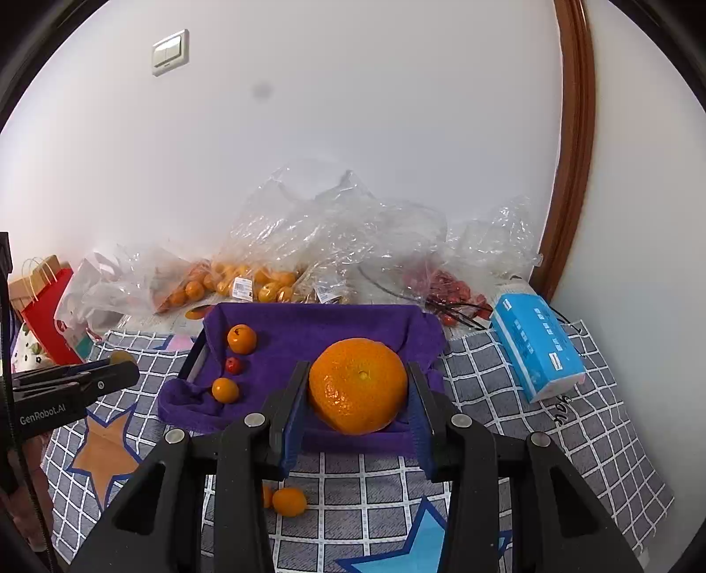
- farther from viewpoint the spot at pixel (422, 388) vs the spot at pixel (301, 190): the spot at pixel (301, 190)
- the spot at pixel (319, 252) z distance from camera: 43 centimetres
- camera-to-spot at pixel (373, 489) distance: 23 centimetres
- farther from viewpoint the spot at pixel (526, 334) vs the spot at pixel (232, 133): the spot at pixel (232, 133)
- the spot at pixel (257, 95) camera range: 35 centimetres
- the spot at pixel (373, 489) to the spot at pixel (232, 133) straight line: 57 centimetres
